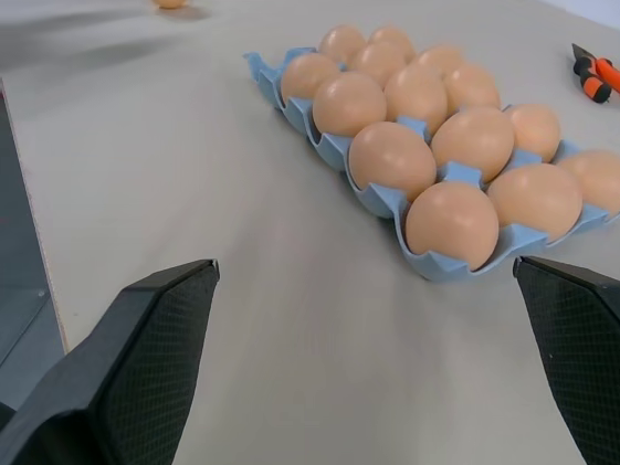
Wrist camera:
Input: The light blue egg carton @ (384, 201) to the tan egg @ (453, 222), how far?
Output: 4 centimetres
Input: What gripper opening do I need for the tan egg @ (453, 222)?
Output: 4 centimetres
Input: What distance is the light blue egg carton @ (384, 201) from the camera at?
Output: 20 centimetres
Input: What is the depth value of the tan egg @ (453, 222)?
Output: 18 centimetres
